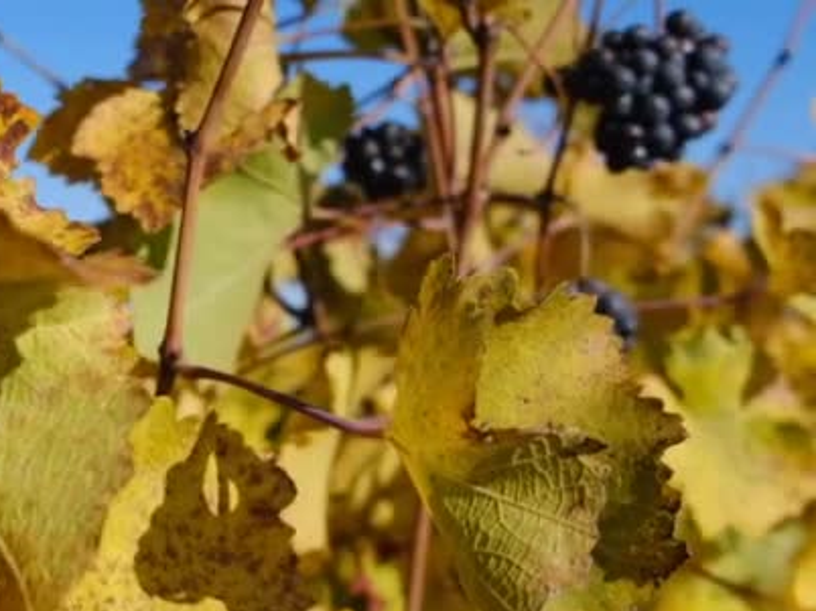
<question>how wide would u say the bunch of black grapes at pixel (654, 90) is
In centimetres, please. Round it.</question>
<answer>Roughly 8 centimetres.</answer>
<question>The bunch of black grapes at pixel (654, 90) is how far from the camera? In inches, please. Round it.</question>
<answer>About 51 inches.</answer>
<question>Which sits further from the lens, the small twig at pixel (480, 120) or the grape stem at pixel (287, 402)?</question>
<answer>The small twig lies farther out.</answer>
